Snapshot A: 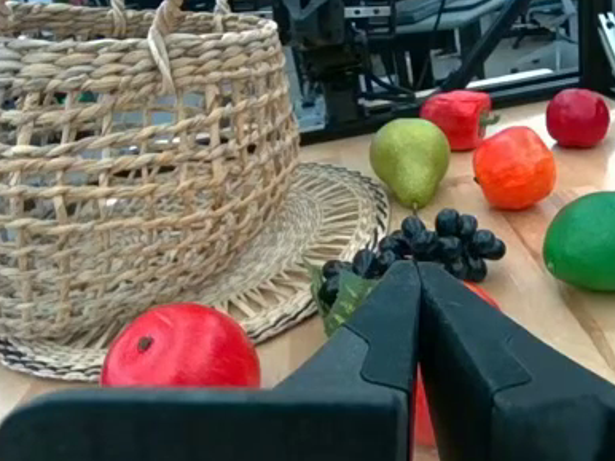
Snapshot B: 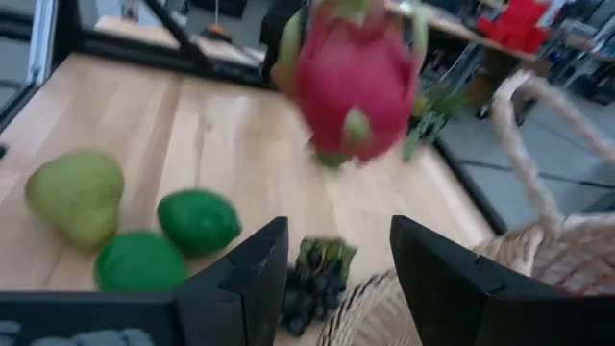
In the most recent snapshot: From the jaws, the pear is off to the left as seen in the photo.
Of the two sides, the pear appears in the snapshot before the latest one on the right.
